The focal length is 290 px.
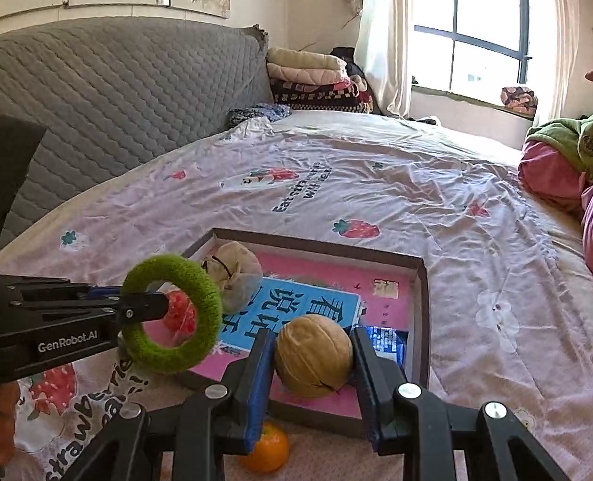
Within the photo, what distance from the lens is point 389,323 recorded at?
28.8cm

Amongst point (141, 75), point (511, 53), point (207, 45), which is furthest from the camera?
point (511, 53)

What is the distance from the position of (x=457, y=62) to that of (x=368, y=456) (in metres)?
3.61

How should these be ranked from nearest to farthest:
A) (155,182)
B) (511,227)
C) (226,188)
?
(511,227) → (226,188) → (155,182)

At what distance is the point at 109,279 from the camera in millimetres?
354

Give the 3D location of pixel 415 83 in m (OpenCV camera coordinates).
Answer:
(1.124, -1.554, 2.370)

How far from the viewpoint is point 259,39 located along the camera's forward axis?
5.072 ft

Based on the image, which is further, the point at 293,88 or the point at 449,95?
the point at 449,95

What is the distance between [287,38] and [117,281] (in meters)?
2.79

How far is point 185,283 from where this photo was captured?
16.3cm

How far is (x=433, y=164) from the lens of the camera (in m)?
0.73

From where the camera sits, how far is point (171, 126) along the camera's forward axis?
98.5 cm

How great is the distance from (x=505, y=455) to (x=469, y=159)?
94.3 centimetres

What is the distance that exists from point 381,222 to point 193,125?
95.5 cm

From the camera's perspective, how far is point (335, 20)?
82.80 inches

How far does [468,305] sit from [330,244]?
0.639 ft

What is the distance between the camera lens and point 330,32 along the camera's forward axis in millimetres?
2184

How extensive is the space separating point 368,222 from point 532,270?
0.954 feet

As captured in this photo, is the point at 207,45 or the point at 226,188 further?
the point at 207,45

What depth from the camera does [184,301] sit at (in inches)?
10.34

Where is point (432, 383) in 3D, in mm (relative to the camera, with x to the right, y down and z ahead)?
(125, 131, 224)

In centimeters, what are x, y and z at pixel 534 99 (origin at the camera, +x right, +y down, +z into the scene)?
(222.5, -143.1, 183.9)

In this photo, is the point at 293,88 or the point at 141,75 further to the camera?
the point at 293,88
